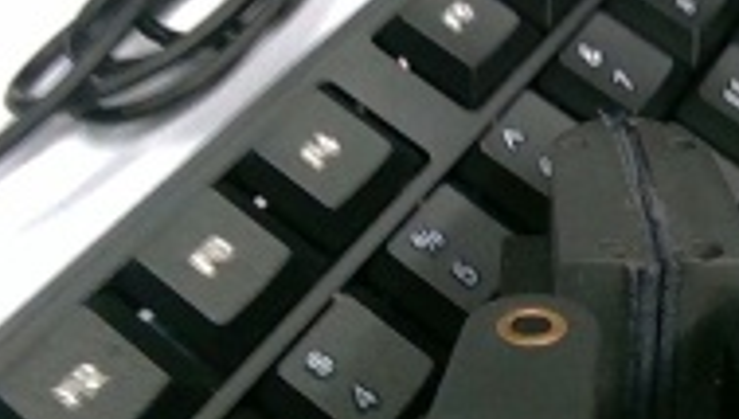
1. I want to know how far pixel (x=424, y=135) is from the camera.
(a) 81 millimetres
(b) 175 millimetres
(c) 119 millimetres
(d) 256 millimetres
(c) 119 millimetres
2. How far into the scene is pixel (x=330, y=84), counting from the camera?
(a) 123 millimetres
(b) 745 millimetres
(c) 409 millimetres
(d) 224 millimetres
(a) 123 millimetres
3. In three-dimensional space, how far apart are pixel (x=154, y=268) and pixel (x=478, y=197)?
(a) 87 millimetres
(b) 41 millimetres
(b) 41 millimetres
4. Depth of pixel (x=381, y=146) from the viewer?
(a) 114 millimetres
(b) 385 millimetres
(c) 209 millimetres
(a) 114 millimetres
